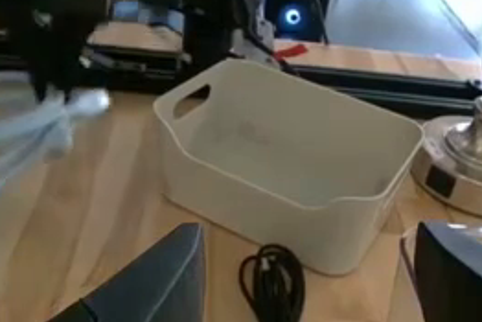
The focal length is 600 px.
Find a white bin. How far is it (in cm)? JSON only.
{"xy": [284, 155], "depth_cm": 56.2}
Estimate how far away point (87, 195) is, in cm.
49.3
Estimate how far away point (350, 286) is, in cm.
44.6
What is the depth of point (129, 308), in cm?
7.2
